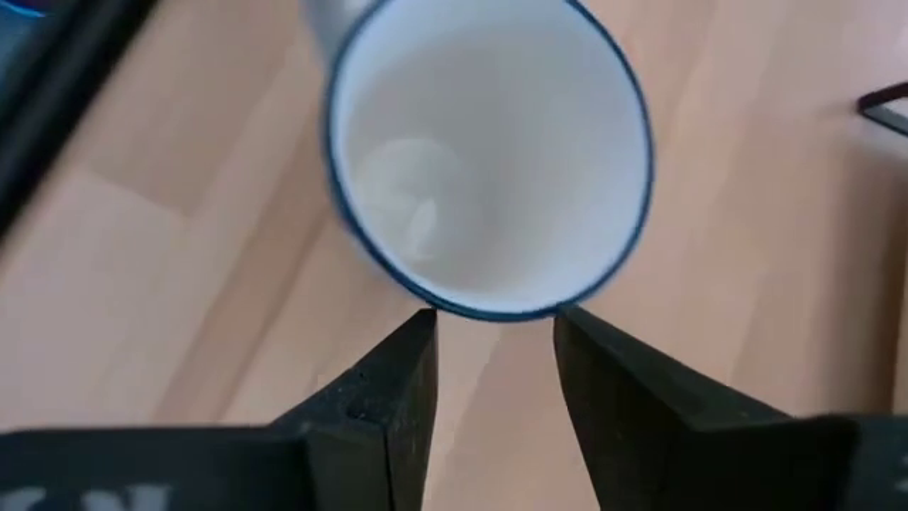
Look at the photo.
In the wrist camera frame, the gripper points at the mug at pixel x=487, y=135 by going up.
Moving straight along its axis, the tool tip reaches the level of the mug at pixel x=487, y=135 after 0.07m.
